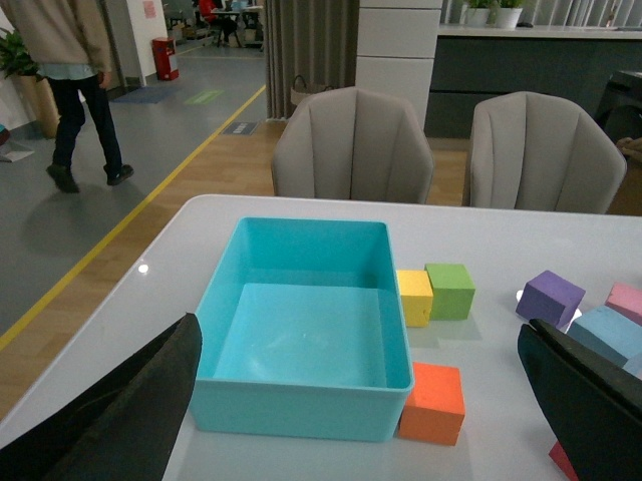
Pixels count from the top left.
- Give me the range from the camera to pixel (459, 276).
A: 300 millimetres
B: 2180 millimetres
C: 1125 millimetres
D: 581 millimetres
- D
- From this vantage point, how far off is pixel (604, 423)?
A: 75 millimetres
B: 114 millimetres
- A
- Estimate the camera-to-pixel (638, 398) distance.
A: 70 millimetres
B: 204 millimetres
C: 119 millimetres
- A
